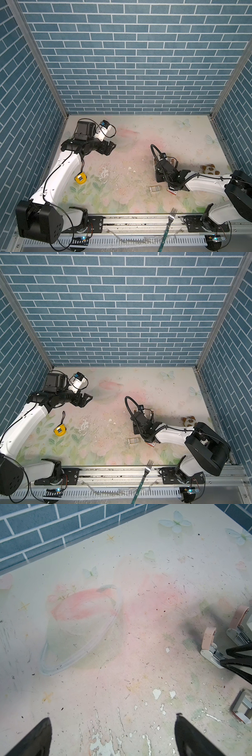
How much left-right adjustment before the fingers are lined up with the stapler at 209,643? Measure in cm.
right 21.9 cm

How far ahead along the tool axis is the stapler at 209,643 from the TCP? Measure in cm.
about 21.2 cm

